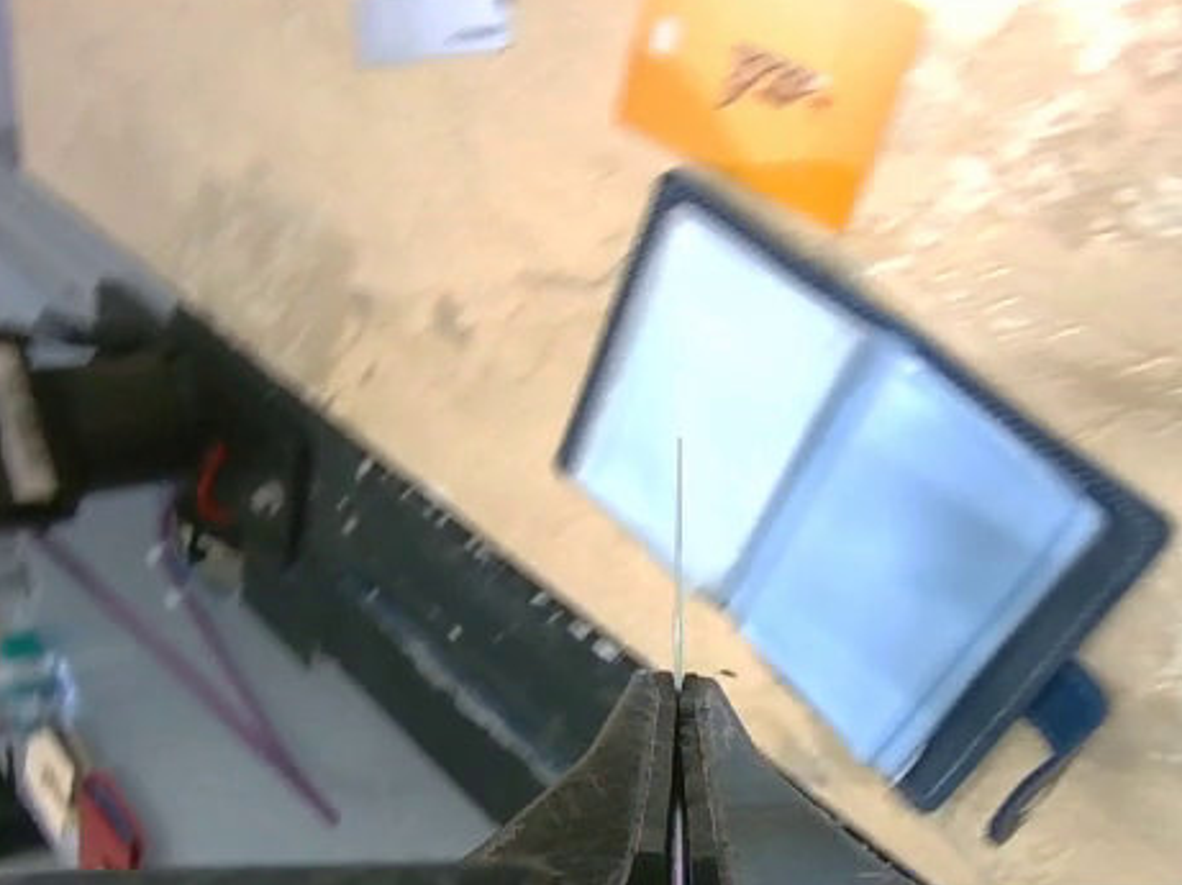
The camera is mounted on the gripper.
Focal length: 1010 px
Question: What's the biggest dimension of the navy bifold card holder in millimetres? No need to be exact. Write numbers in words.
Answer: One hundred sixty-four millimetres

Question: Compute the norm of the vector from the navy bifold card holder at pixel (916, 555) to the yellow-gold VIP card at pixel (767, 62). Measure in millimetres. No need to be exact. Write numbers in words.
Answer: One hundred twenty-nine millimetres

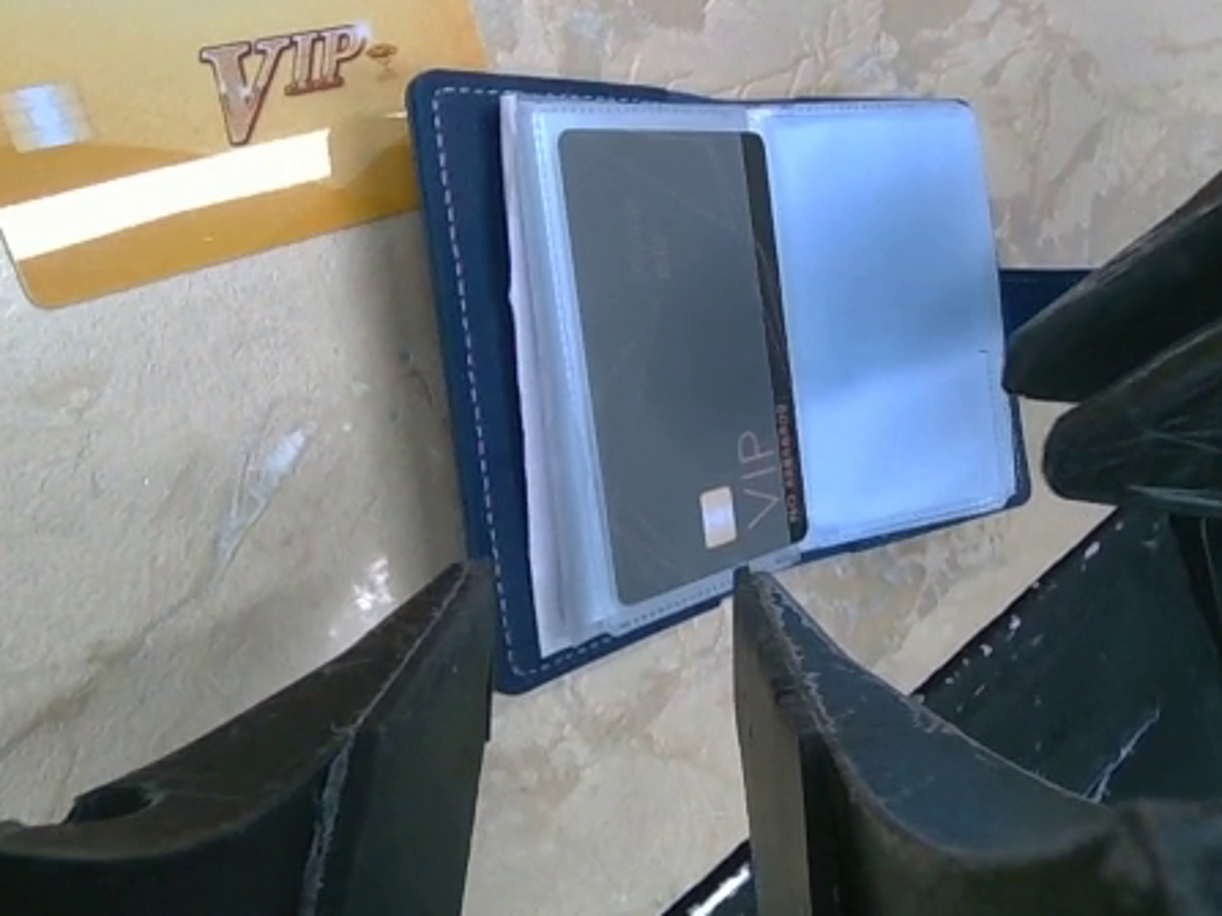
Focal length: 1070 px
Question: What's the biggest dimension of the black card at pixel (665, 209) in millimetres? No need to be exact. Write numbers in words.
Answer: Eighty-four millimetres

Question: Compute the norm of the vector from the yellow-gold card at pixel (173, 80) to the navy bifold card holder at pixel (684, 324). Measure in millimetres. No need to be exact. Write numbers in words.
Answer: Ninety-four millimetres

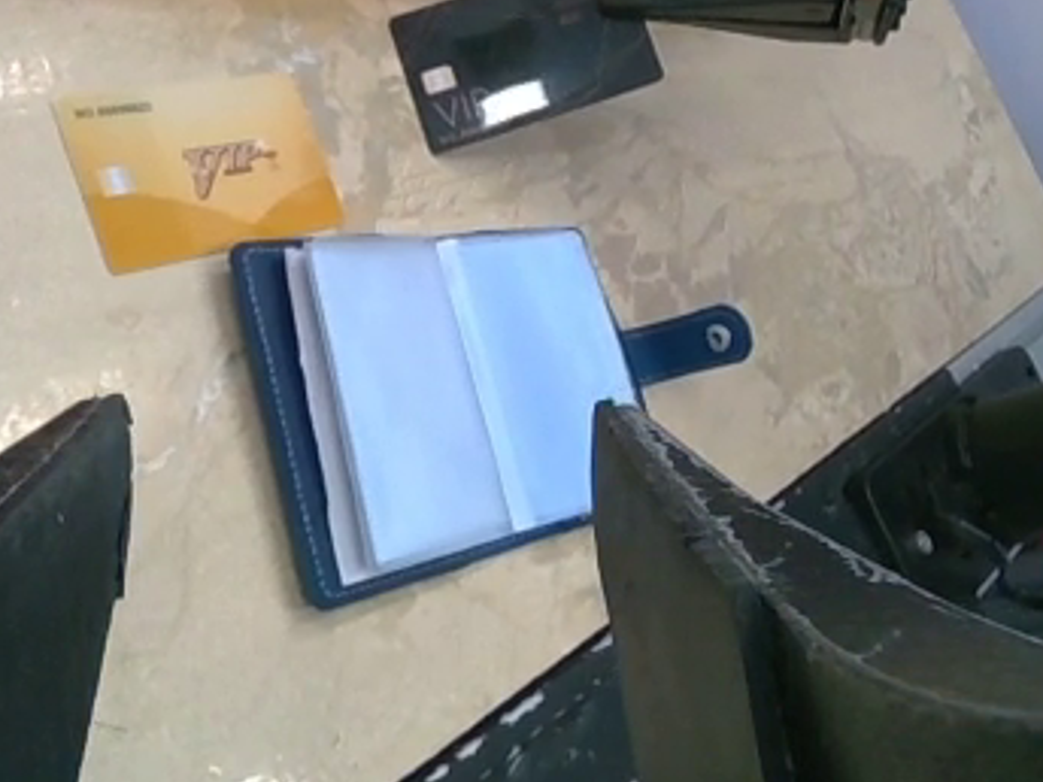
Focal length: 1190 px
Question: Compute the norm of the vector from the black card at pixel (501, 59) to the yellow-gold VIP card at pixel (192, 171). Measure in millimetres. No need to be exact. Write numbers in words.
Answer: One hundred twenty-four millimetres

